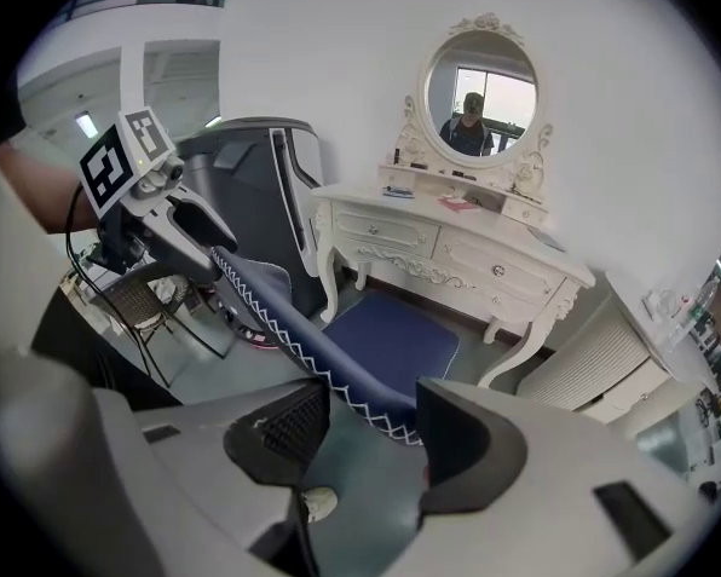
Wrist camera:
please estimate depth for point (x=332, y=379) Close to 8.4 centimetres.
Which is closer to the camera if you compare point (x=519, y=318) and point (x=225, y=218)? Point (x=519, y=318) is in front.
is point (x=411, y=271) more distant from the lens than point (x=373, y=402)
Return a boolean. true
Range to point (x=450, y=266)? About 53.4 centimetres from the camera.
At what distance from the camera does point (x=426, y=206) appear? It's about 51.7 centimetres away.
